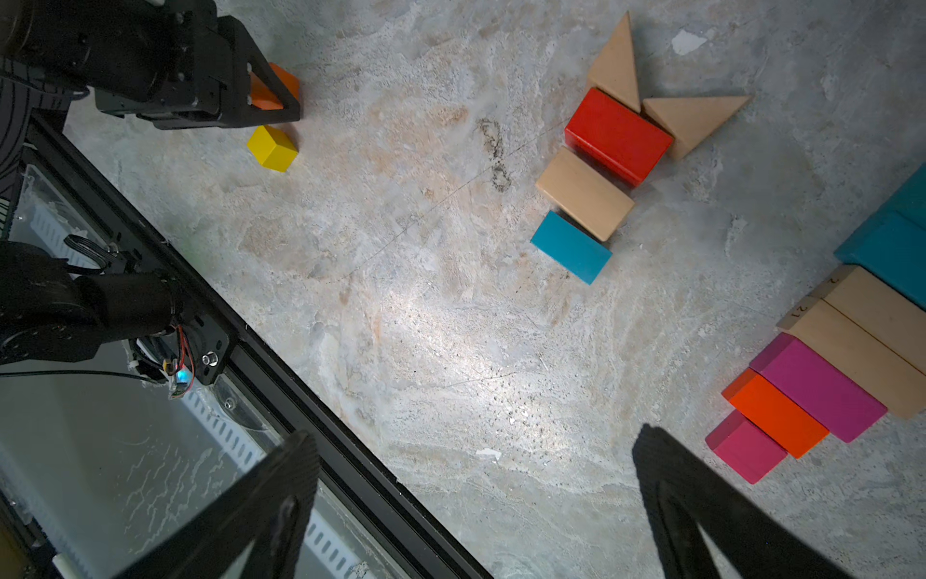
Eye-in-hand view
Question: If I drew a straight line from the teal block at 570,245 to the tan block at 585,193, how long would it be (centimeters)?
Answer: Just about 3.3 cm.

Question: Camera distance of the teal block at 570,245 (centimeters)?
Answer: The teal block at 570,245 sits about 22.4 cm away.

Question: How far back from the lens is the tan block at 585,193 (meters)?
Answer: 0.213 m from the camera.

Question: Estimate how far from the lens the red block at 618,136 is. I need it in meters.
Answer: Maybe 0.207 m.

